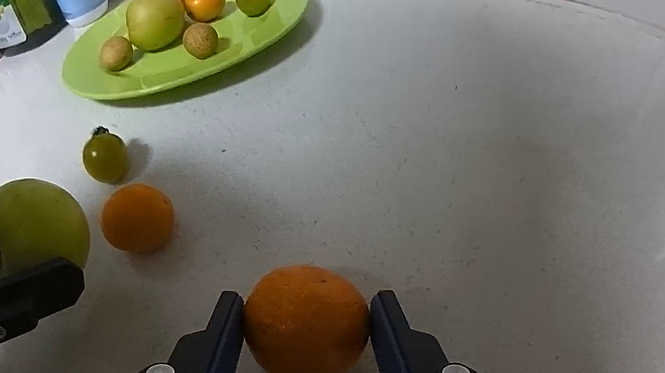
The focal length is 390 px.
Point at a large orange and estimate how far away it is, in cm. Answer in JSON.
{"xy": [306, 324], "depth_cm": 10.5}
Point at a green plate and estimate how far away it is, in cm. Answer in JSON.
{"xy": [252, 49], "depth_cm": 23.4}
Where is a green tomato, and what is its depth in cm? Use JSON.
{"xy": [105, 158], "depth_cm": 18.7}
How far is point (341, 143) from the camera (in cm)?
20.3
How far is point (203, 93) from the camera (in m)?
0.244
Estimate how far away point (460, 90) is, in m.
0.223
